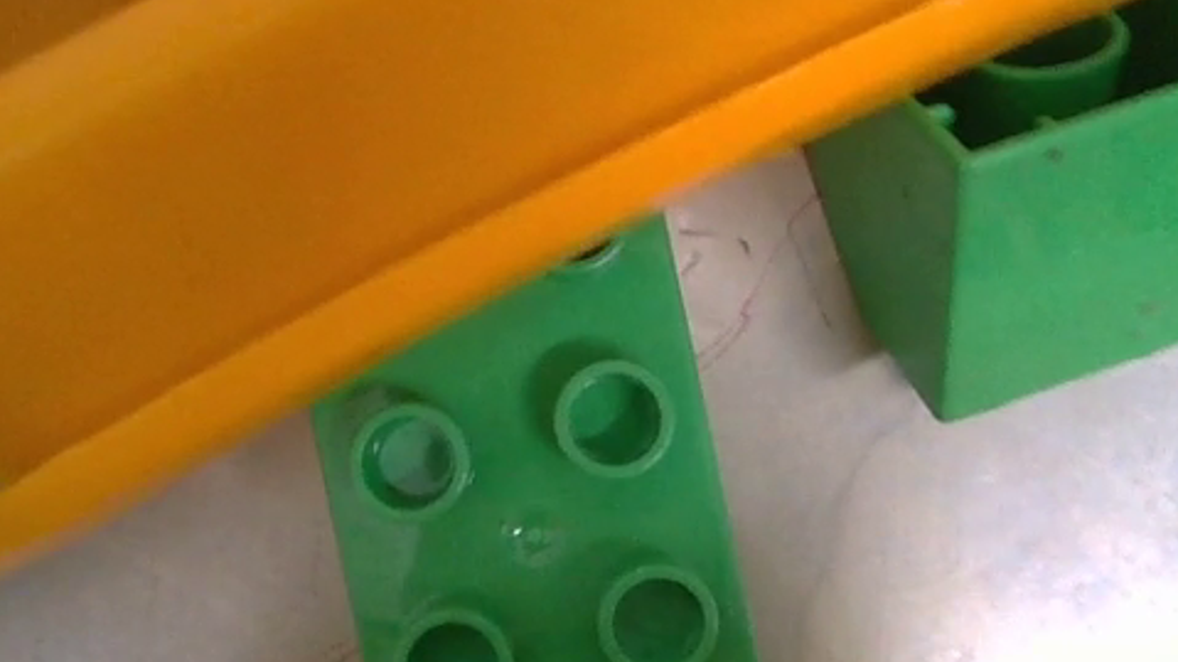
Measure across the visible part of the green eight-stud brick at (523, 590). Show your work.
Real size ≈ 3.1 cm
Opposite edges: (357, 626), (735, 545)
Size in pixels = sqrt((735 - 357)^2 + (626 - 545)^2) = 387 px
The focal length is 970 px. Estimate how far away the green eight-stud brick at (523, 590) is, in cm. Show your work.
Depth = focal length * real size / size in pixels = 970 * 3.1 / 387 = 7.8 cm
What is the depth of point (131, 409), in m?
0.062
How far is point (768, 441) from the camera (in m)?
0.098
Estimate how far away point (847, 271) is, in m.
0.098
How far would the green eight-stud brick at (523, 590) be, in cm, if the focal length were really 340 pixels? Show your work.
Depth = focal length * real size / size in pixels = 340 * 3.1 / 387 = 2.7 cm
